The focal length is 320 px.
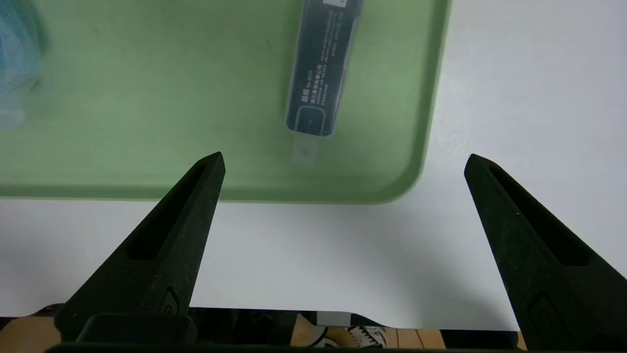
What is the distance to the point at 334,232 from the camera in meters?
0.279

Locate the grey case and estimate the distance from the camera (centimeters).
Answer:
[323, 73], 20.0 centimeters

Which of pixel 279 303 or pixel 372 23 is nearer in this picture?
pixel 372 23

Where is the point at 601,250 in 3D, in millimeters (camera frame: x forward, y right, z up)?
(278, 252, -64)

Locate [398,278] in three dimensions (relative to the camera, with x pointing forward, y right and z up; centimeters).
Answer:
(30.3, 7.9, -9.6)

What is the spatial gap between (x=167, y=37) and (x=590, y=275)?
0.238 meters

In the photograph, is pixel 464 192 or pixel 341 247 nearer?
pixel 464 192

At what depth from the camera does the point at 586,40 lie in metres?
0.201

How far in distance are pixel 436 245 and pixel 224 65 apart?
227mm

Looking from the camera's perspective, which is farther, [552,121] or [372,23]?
[552,121]

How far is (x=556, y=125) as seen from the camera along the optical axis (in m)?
0.227

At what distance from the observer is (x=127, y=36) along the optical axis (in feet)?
0.679

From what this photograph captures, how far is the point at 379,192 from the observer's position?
0.842 ft

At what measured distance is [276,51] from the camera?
0.209 m

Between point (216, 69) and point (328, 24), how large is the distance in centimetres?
8.2

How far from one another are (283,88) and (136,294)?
0.179 m

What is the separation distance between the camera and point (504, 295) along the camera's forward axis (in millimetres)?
308

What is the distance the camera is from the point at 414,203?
262mm
